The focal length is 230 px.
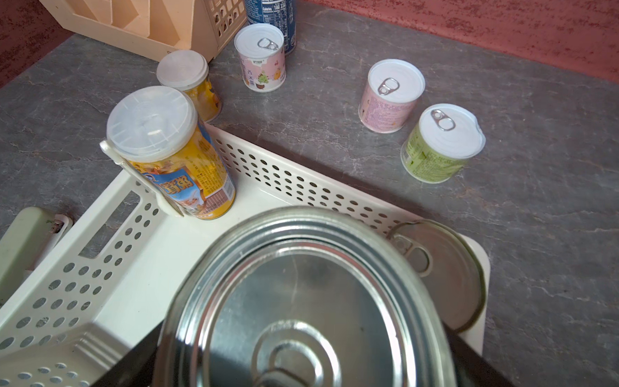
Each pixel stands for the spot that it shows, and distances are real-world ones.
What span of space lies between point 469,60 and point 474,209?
27.8 cm

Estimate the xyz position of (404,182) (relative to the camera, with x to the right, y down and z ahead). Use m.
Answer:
(0.128, -0.015, 0.326)

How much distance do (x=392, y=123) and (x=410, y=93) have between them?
1.69 inches

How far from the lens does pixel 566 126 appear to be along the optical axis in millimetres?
372

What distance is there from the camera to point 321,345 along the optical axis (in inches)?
2.94

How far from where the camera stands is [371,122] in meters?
0.348

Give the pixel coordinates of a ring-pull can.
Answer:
(438,272)

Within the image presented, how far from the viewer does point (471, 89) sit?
0.399 m

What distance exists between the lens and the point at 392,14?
0.483 metres

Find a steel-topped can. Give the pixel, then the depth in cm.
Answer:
[305, 297], 7.8 cm

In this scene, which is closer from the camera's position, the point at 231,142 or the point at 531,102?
the point at 231,142

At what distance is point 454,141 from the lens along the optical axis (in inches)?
11.04

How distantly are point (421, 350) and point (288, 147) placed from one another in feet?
0.981

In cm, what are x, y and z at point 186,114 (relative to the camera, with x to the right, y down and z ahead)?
(-9.7, -5.8, 17.6)

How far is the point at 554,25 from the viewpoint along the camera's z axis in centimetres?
40.8

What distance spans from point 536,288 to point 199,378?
1.172ft

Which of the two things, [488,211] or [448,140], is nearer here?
[448,140]

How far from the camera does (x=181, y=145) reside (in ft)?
0.573

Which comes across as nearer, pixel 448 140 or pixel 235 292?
pixel 235 292
